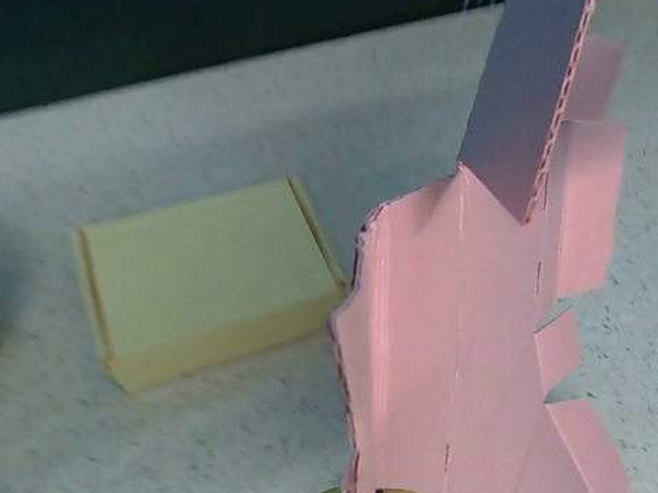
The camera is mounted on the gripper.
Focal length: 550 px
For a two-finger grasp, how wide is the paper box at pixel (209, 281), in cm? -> roughly 15.1 centimetres
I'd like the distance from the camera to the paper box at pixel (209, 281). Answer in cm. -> roughly 34.3 centimetres
